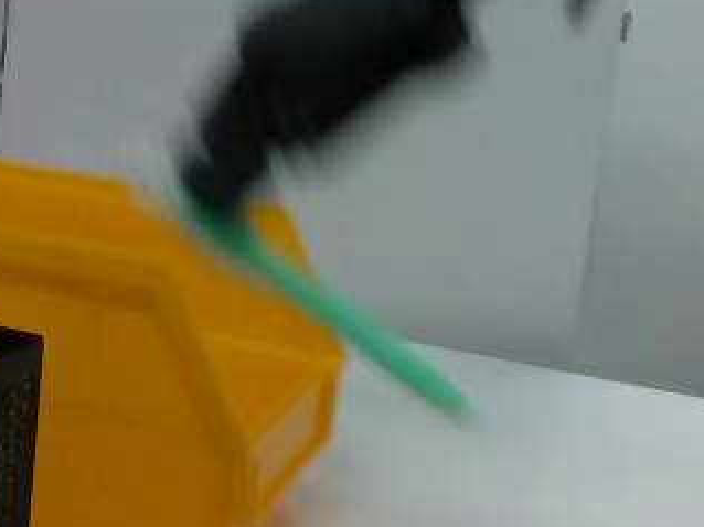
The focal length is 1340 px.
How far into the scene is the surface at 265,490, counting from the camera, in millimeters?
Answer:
493 millimeters.
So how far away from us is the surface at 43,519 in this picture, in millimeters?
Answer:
488 millimeters.
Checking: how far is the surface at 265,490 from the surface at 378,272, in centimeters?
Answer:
40.9 centimeters.
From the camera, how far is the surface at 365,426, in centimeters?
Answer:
69.0 centimeters.
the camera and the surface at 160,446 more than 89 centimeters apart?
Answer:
No.
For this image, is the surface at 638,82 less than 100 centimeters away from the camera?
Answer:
No.
